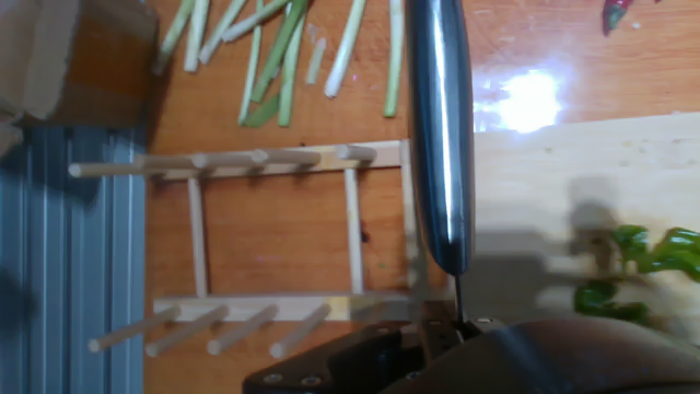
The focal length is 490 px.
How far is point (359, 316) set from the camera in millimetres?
371

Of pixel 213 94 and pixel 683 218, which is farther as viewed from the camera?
pixel 213 94

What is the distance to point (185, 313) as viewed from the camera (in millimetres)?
406

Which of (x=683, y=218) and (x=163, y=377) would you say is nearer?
(x=683, y=218)

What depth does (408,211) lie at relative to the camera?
1.203ft

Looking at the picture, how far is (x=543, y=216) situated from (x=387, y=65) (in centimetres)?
16.0

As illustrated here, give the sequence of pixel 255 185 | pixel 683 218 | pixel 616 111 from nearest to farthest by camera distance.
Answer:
pixel 683 218 → pixel 616 111 → pixel 255 185

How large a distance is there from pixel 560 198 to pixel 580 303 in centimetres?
7.2

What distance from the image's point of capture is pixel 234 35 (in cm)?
39.8

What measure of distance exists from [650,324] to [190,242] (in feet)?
1.151

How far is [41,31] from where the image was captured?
31.2 centimetres

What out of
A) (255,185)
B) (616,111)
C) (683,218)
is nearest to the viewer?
(683,218)

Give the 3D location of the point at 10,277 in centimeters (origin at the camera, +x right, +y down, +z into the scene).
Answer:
(-33.1, 7.5, 47.3)

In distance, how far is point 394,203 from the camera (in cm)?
38.1

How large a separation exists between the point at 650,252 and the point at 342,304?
213mm

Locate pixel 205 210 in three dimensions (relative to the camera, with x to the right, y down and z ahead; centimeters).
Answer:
(-12.8, 1.0, 41.8)

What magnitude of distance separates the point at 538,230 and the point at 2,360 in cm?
50.4

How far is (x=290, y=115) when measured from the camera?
0.399m

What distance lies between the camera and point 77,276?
454mm

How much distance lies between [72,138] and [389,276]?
0.313 meters

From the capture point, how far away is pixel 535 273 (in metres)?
0.344

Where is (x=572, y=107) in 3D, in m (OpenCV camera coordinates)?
(0.153, -0.065, 0.352)

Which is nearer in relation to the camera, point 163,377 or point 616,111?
point 616,111
